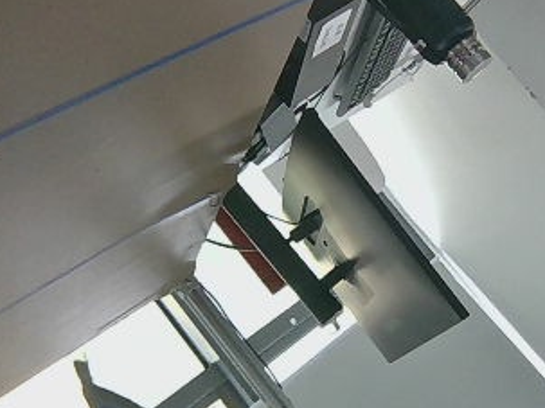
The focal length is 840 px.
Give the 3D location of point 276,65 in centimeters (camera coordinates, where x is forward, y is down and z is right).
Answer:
(92.3, -15.2, 0.4)

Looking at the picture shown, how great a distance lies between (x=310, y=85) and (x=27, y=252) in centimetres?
46.0

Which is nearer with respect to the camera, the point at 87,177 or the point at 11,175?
the point at 11,175

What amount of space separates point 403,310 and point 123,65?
559mm

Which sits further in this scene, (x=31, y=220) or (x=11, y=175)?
(x=31, y=220)

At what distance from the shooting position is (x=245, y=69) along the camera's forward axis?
86.9cm

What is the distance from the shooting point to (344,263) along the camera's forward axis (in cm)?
119.9

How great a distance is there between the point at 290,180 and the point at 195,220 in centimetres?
15.0

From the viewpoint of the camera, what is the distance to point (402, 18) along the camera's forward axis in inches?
39.62

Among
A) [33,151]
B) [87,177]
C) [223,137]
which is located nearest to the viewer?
[33,151]

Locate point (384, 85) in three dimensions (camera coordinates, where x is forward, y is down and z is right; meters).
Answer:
(1.588, -0.228, 0.213)

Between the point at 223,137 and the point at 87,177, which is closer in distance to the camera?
the point at 87,177

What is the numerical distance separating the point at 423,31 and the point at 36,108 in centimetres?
50.4

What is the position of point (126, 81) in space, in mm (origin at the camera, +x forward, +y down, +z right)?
(722, -103, -122)

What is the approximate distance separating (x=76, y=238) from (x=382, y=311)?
0.447m

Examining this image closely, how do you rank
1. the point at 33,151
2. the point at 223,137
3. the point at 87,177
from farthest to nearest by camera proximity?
the point at 223,137 → the point at 87,177 → the point at 33,151

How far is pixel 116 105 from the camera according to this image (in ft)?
2.457

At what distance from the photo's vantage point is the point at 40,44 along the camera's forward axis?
59.5cm

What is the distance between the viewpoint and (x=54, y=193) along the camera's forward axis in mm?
828

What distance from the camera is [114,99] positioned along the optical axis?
2.415 ft

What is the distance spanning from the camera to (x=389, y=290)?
1.105m

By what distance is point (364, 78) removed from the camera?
1.437m

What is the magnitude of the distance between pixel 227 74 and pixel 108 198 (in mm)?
198
